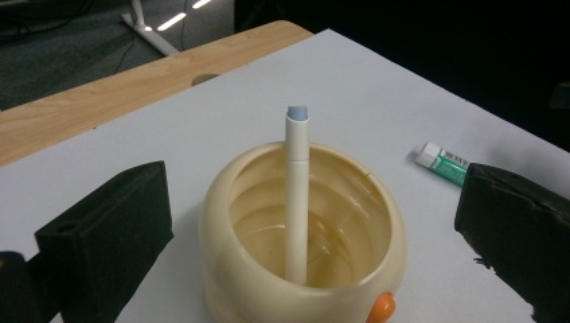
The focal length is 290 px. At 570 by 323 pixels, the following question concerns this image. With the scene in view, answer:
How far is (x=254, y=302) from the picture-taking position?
0.115 meters

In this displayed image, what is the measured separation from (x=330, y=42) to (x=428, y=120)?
0.206 metres

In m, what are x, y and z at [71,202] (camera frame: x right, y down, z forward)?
(-0.164, 0.031, 0.222)

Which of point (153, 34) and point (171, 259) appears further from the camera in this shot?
point (153, 34)

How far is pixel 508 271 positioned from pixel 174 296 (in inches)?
7.37

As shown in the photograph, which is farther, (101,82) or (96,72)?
(96,72)

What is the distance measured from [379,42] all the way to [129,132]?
77.8cm

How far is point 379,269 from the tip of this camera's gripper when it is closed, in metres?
0.049

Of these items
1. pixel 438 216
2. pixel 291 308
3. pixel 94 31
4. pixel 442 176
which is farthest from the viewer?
pixel 94 31

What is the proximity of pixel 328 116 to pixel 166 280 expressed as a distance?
240mm

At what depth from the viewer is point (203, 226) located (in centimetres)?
13.1

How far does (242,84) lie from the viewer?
35.9 cm

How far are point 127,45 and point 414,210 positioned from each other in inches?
64.03

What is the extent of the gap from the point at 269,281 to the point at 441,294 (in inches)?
7.03

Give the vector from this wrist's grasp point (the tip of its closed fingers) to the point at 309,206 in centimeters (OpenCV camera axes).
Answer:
(0.8, 2.4, 9.4)

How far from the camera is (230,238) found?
4.74 inches

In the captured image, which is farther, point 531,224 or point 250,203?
point 250,203

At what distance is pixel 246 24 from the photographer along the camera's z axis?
4.603 ft

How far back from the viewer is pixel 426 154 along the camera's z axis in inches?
11.88

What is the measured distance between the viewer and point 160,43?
145.5 centimetres

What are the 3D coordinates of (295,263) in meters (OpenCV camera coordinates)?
(0.006, 0.056, 0.163)

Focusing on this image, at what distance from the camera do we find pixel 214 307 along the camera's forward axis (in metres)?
0.168

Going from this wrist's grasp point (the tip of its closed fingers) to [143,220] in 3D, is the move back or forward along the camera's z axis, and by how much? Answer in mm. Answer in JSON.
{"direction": "back", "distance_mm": 40}

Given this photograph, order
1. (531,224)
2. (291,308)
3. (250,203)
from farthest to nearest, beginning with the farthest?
1. (250,203)
2. (291,308)
3. (531,224)

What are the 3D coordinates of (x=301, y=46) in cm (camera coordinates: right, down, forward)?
(2.6, -17.9, 45.0)

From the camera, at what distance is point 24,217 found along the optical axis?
209mm

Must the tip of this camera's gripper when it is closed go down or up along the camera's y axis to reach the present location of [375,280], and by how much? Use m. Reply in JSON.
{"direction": "down", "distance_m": 0.041}
